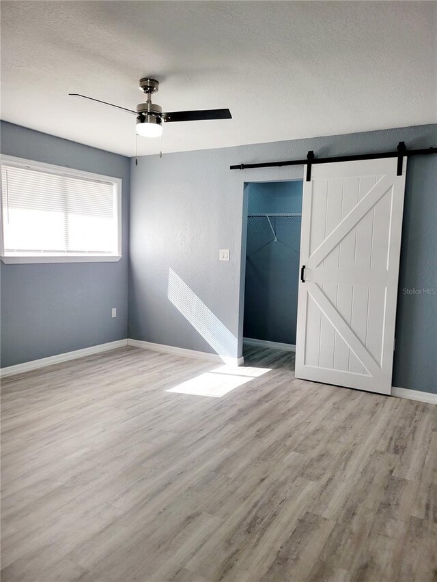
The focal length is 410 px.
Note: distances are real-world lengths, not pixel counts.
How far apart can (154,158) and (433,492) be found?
14.8ft

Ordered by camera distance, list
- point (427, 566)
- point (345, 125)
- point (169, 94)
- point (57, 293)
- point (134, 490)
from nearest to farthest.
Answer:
point (427, 566) → point (134, 490) → point (169, 94) → point (345, 125) → point (57, 293)

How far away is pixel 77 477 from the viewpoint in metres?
2.33

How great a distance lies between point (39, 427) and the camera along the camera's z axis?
2963 millimetres

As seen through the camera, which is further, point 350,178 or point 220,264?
point 220,264

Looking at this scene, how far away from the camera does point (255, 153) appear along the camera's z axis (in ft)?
14.5

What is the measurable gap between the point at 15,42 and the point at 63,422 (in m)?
2.52

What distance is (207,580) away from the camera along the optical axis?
1.63 meters

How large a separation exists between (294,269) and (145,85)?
3.27 m

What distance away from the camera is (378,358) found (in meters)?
3.81

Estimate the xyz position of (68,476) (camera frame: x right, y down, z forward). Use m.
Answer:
(-0.87, 1.08, 2.35)

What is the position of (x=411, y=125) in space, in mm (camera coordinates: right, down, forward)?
(1690, -1454, 3549)

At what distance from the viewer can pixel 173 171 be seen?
5008 millimetres

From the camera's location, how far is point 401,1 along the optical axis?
1.80 metres

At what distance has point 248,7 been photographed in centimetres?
188

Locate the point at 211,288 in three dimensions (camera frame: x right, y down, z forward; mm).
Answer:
(-86, -25, 4848)

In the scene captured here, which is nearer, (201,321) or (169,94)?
(169,94)

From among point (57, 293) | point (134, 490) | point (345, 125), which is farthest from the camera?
point (57, 293)

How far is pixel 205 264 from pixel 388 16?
3256mm

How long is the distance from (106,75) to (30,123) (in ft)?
5.32

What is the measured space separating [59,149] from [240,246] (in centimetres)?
223

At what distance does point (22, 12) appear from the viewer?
1976 millimetres

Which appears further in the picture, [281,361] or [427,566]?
[281,361]
